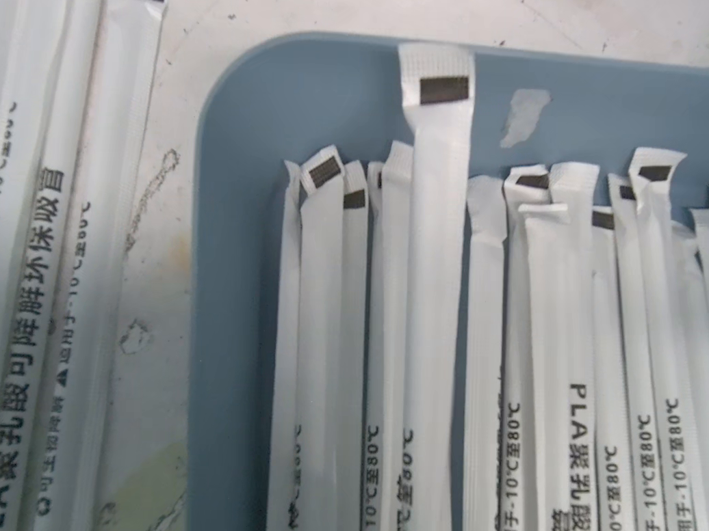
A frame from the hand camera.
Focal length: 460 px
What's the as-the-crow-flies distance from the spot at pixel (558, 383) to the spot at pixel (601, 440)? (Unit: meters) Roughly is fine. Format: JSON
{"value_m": 0.02}
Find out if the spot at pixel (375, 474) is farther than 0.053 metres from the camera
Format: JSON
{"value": true}
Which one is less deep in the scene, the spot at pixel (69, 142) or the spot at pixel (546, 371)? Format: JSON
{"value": "spot at pixel (546, 371)"}
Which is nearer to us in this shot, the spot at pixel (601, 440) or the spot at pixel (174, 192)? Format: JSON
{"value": "spot at pixel (601, 440)"}
